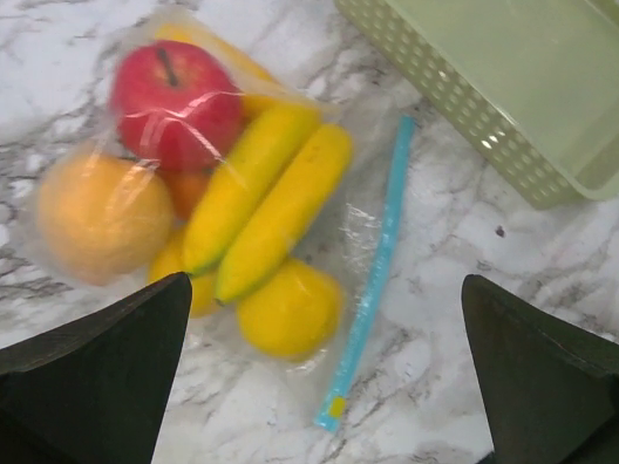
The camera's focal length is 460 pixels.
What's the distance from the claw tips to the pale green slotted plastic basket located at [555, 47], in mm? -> 391 millimeters.
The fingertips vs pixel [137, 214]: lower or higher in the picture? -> Lower.
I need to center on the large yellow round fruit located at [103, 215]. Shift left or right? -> Left.
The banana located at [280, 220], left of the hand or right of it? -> Left.
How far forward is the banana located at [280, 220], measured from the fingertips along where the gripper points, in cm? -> 10.6 centimeters.
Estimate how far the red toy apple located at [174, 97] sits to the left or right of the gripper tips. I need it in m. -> Left by 0.088 meters.
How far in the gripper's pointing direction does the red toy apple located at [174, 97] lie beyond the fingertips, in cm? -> 13.5 centimeters.
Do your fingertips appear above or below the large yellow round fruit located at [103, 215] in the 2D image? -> Below.
